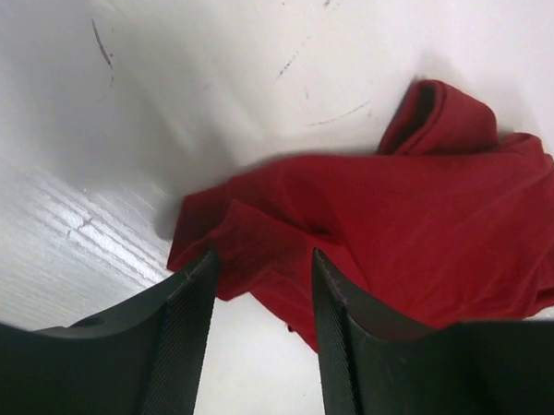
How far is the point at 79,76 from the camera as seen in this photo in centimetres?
11.5

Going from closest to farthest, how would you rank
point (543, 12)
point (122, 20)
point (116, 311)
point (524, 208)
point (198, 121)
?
1. point (116, 311)
2. point (122, 20)
3. point (198, 121)
4. point (543, 12)
5. point (524, 208)

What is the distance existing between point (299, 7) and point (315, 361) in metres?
0.273

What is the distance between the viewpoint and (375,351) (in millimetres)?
54

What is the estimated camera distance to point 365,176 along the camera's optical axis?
0.186 m

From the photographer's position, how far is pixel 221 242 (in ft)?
0.532

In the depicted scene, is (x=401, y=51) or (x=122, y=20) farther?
(x=401, y=51)

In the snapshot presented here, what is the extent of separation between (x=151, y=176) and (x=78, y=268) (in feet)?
0.168

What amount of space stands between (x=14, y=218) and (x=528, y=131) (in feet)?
1.067

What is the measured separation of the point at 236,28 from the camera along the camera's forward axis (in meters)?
0.130

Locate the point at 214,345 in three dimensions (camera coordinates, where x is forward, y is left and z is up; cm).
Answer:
(22.7, 3.9, -8.7)

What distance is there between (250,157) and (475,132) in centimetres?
13.5

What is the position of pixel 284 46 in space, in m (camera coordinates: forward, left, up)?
(0.143, -0.003, 0.063)

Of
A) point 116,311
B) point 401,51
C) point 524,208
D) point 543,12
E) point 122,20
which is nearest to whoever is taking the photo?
point 116,311

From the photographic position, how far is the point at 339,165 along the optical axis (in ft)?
0.587

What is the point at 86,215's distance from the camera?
140 mm

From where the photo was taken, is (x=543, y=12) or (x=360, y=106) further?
(x=543, y=12)

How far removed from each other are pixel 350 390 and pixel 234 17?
4.79 inches

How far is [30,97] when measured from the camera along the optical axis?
0.366 feet

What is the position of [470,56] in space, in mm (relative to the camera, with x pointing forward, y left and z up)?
(198, -106, 83)

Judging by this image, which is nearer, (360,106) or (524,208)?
(360,106)

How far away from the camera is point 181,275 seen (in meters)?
0.112
